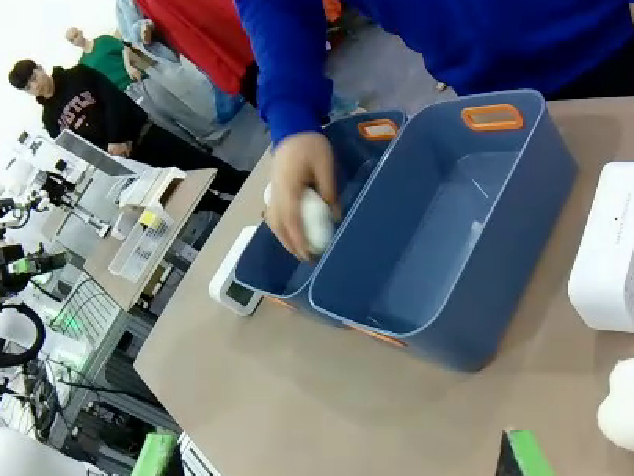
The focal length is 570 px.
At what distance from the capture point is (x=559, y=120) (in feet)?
1.999

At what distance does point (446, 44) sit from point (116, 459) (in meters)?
2.057

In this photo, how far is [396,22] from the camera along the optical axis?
2.324 feet

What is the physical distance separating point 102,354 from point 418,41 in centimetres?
149.1

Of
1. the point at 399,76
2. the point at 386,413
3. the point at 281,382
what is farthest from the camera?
the point at 399,76

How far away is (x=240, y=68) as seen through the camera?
2578mm

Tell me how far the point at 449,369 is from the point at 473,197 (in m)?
0.210

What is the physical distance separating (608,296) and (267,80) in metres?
0.499

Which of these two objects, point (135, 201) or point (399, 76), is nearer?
point (135, 201)

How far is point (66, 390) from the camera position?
1815 millimetres

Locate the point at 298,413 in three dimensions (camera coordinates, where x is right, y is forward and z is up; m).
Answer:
(-0.022, 0.652, -0.208)

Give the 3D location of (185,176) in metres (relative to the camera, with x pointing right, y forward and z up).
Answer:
(-0.471, 2.013, 0.225)

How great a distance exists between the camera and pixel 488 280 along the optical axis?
0.471m

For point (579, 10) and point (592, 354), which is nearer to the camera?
point (592, 354)

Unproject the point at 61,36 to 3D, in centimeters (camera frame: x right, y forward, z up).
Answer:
(-214.6, 430.4, 174.0)

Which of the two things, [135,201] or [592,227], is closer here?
[592,227]

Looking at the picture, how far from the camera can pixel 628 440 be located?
330mm

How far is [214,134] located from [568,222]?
399.6cm

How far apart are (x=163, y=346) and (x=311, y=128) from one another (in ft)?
1.856

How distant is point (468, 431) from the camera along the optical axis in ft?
1.536

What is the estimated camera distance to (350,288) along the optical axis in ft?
2.061

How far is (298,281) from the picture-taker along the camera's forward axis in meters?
0.796

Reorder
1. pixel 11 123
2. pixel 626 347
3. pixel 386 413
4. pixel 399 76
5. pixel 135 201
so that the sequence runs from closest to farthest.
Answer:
pixel 626 347
pixel 386 413
pixel 135 201
pixel 399 76
pixel 11 123
